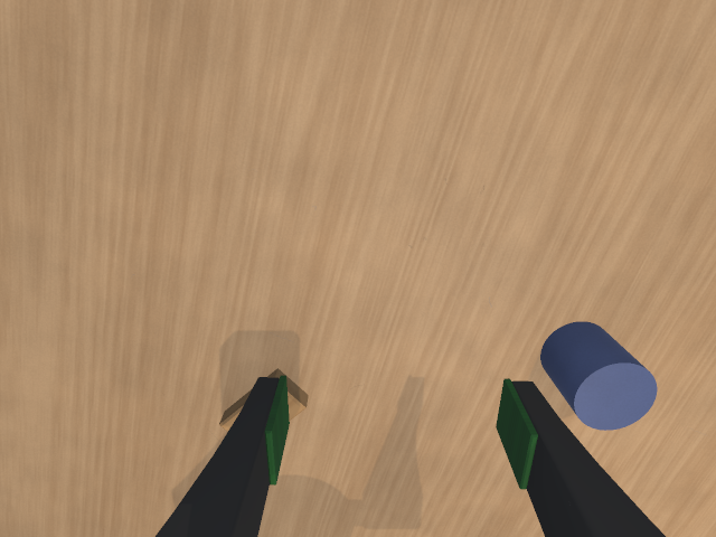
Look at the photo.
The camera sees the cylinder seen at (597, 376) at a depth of 17.4 centimeters.
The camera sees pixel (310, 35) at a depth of 16.0 centimeters.
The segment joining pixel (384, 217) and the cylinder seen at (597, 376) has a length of 10.7 centimeters.
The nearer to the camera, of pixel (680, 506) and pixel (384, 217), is pixel (384, 217).
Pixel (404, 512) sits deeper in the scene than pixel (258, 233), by 6.0 centimeters.
